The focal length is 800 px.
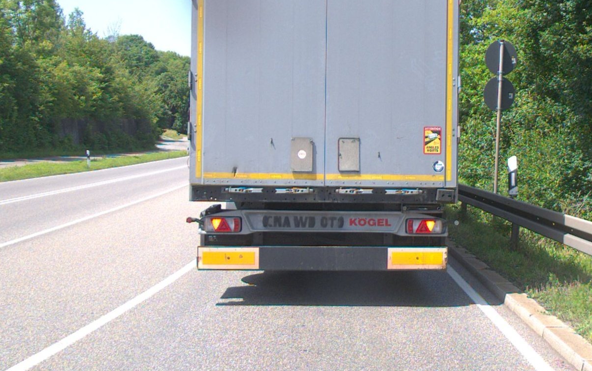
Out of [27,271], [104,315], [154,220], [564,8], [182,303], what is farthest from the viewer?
[154,220]

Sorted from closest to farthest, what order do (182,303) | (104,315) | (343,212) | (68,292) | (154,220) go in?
(104,315) < (182,303) < (68,292) < (343,212) < (154,220)

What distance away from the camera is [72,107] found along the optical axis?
7208cm

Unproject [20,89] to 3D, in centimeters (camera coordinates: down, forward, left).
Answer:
(-634, 5609, 1880)

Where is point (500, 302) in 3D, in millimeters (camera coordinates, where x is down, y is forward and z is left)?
(1099, 7775, -2015)

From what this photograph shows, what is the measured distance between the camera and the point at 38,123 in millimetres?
62968

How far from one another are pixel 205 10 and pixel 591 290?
4.49 metres

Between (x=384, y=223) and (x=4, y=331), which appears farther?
(x=384, y=223)

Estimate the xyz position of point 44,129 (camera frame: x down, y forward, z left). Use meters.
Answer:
(-4.24, 64.27, 19.71)

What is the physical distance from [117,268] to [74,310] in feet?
7.82

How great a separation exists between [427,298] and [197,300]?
7.40 ft

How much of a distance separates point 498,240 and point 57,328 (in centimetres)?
672

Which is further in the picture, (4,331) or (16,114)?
(16,114)

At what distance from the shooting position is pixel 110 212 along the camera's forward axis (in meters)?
17.5

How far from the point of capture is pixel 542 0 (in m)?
15.7

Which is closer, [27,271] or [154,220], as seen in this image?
[27,271]

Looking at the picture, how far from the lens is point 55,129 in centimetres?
6650

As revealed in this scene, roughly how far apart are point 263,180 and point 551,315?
112 inches

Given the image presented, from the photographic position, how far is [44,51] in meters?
67.4

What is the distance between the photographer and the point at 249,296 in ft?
26.2

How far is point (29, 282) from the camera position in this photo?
8.92 meters

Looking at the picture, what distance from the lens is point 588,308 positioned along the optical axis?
6.79 metres

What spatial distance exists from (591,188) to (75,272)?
9.65m
